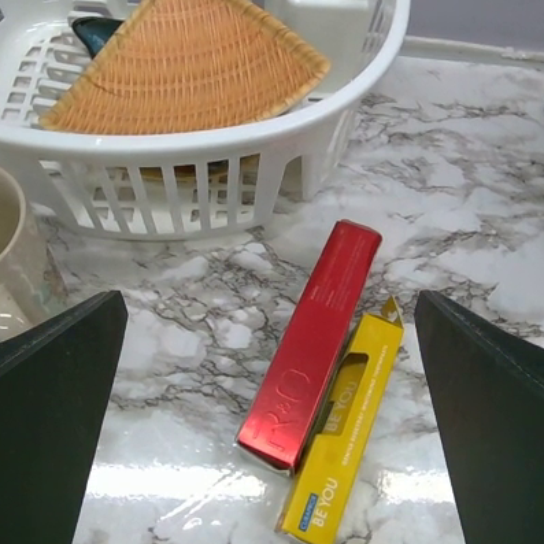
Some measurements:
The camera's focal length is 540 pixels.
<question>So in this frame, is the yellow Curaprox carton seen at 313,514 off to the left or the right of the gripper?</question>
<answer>right</answer>
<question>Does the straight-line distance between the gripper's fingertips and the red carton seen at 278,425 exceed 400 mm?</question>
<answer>no</answer>
